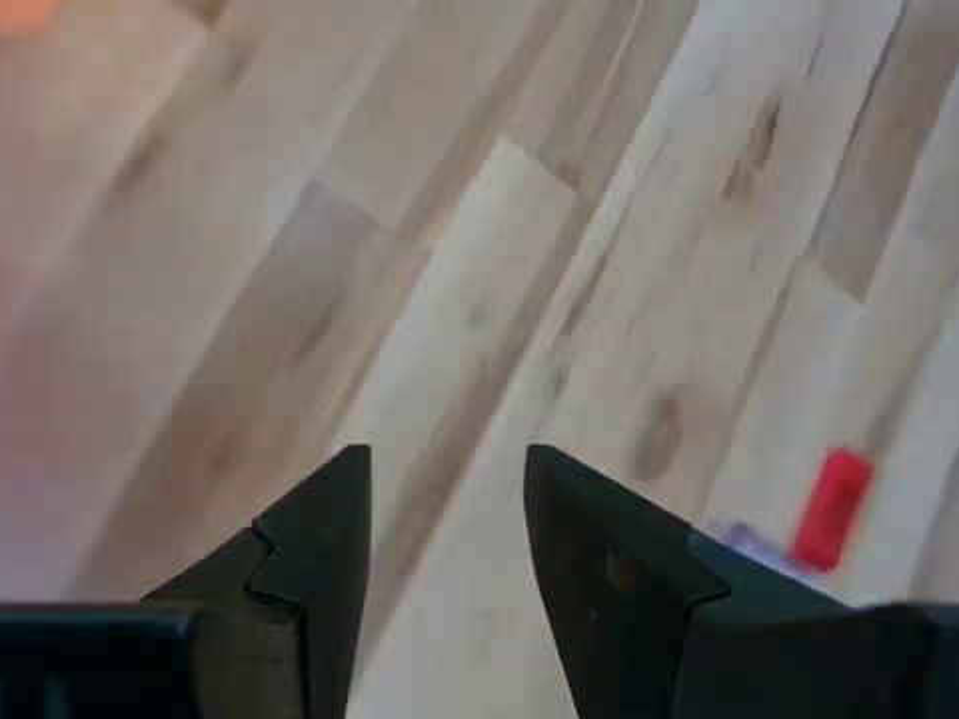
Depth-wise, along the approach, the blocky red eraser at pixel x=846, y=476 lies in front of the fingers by 13.8 centimetres.
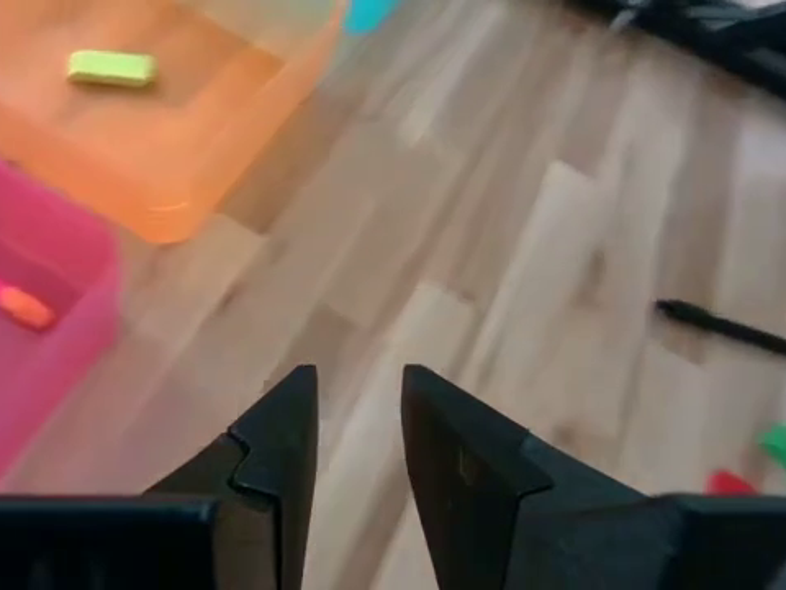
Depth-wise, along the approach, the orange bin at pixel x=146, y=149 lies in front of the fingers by 22.5 centimetres.
